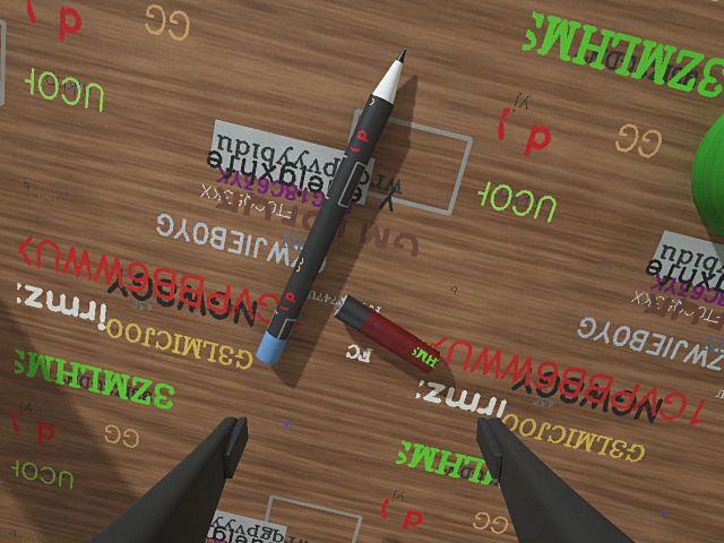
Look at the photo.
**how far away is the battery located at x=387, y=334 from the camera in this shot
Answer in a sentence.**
Measured from the camera, the battery located at x=387, y=334 is 16.7 cm away.

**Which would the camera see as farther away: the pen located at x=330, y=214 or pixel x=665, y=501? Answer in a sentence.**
Ranking the pen located at x=330, y=214 and pixel x=665, y=501 by depth, the farther comes out as pixel x=665, y=501.

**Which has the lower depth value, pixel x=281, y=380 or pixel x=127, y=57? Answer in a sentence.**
Comparing how far pixel x=281, y=380 and pixel x=127, y=57 are from the camera, the nearer is pixel x=127, y=57.

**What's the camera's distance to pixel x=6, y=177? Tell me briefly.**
Pixel x=6, y=177 sits 16.9 cm from the camera.

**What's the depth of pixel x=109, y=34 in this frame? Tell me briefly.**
The distance between the lens and pixel x=109, y=34 is 15.5 cm.

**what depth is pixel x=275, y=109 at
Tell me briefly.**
Pixel x=275, y=109 appears at a camera distance of 15.8 cm.

